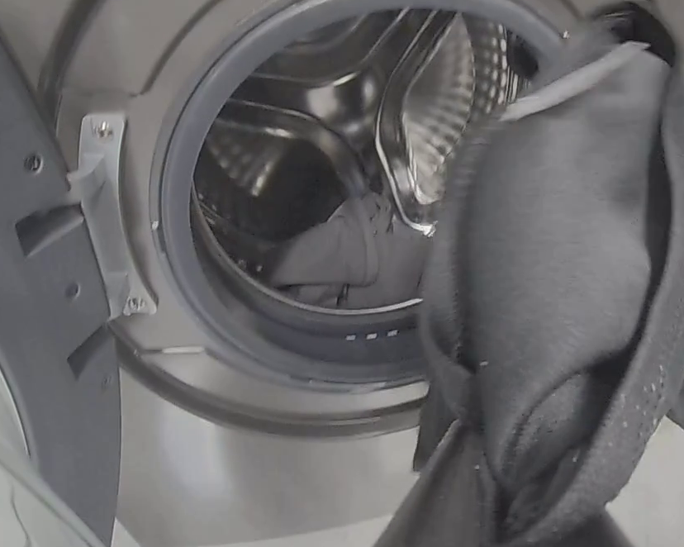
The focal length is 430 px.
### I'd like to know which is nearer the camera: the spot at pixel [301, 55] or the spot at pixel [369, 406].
The spot at pixel [369, 406].

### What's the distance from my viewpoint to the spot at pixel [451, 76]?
51.4cm.

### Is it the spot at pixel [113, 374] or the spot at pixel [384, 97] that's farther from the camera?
The spot at pixel [384, 97].

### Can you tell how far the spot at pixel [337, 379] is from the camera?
36.5cm.

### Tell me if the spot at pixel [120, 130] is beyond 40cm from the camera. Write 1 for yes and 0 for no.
0

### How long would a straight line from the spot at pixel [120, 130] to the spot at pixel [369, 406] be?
29.4cm.

